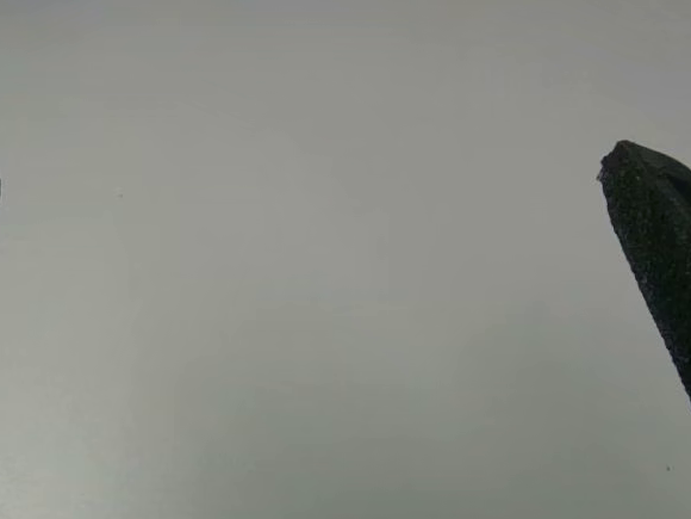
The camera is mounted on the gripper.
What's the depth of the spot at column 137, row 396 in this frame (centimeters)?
24
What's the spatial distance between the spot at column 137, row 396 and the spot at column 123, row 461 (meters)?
0.02
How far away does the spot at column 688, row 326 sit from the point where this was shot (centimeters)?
11
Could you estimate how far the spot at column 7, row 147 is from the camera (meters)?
0.32
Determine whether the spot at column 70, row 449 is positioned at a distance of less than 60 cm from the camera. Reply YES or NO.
YES
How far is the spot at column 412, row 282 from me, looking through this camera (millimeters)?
287
